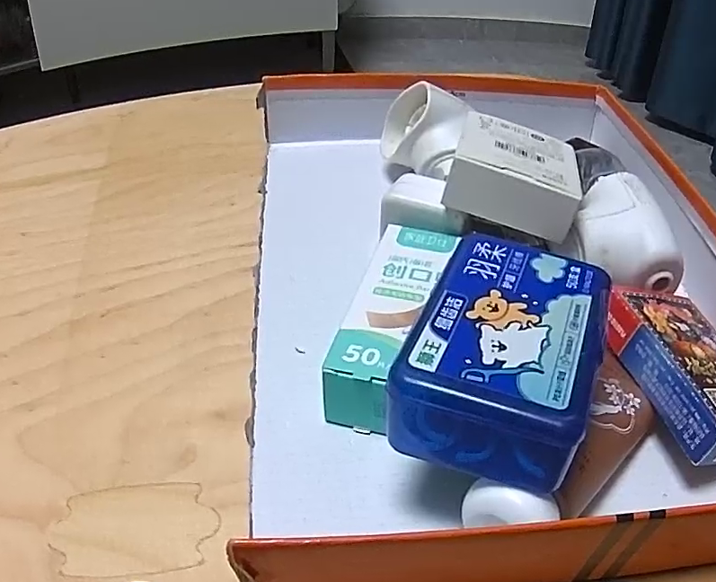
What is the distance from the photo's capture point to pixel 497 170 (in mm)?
291

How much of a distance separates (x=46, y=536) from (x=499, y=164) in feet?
0.799

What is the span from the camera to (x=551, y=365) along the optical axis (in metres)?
0.199

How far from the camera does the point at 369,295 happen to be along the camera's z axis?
269mm

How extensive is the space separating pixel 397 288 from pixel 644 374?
0.108m

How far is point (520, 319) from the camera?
0.216 m

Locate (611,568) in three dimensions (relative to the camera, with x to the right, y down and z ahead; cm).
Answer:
(8.6, 9.1, 20.1)

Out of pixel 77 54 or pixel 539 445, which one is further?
pixel 77 54

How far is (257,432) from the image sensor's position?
0.865 feet

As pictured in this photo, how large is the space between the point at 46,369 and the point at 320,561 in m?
0.183

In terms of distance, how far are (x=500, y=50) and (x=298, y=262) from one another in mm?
1643

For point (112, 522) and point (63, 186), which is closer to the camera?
point (112, 522)

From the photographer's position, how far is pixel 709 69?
133.8cm

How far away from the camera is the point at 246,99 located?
52.1 cm

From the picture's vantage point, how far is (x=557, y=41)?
1.862 meters

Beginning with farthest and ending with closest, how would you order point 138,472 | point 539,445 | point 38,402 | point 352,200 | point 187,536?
point 352,200 → point 38,402 → point 138,472 → point 187,536 → point 539,445

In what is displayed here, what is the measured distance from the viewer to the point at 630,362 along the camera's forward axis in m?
0.268

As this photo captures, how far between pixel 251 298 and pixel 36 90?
1.605 m

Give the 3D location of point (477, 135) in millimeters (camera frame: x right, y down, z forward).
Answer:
(57, -78, 322)

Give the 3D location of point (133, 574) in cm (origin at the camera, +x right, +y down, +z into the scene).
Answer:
(-8.1, 9.7, 21.4)

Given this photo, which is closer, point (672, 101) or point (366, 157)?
point (366, 157)

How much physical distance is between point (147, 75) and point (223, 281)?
1450 mm

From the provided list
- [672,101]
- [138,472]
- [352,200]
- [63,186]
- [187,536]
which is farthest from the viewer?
[672,101]
